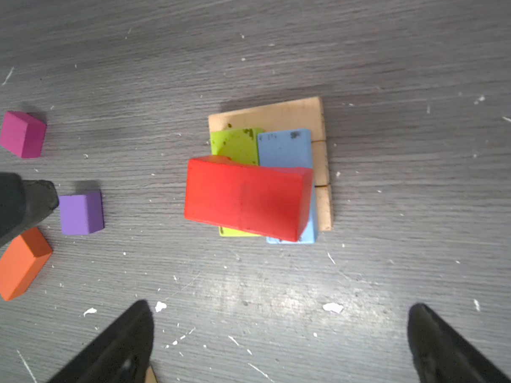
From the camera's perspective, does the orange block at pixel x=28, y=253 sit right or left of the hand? left
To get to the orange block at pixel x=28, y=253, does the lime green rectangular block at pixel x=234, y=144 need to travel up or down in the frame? down
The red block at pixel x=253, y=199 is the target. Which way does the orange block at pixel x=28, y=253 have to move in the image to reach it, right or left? right
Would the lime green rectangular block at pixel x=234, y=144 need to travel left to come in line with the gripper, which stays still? no
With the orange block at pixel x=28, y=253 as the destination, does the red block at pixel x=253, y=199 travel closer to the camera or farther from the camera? farther
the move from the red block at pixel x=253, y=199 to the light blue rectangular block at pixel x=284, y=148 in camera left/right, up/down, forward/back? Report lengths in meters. right: 0.015 / up: 0.023 / forward: 0.027
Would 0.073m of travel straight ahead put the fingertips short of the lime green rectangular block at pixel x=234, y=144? yes
